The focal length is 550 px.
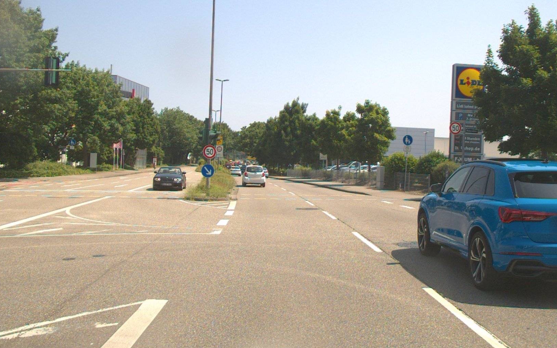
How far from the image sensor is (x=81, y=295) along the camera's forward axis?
6487 millimetres

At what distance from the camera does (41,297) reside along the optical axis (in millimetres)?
6274

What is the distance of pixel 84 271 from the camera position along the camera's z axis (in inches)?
315

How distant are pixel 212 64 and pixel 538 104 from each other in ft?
51.4

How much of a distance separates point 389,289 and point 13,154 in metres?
55.9

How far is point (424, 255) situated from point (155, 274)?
14.7 feet

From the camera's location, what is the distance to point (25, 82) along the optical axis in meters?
45.9

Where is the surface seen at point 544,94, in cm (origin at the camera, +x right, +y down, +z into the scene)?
(1208, -344, 2480)

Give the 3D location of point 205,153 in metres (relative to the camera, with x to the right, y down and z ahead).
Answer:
(-3.30, -0.90, 24.82)

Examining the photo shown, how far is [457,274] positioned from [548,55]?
2099 centimetres

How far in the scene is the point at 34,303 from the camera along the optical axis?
238 inches

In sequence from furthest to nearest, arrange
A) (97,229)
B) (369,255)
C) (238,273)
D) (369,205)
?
(369,205) → (97,229) → (369,255) → (238,273)

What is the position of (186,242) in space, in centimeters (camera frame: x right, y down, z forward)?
(-179, 127, 1074)

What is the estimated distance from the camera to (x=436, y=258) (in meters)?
9.09

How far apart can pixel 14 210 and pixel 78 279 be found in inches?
461

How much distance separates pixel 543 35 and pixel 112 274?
80.4ft

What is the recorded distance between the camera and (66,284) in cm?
705

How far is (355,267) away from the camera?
26.7 ft

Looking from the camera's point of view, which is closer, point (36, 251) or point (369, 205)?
point (36, 251)

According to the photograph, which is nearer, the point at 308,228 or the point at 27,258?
the point at 27,258

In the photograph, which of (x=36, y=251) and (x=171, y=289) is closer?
(x=171, y=289)

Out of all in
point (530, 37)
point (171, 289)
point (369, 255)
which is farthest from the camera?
point (530, 37)

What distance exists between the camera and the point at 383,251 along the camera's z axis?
9.77 metres
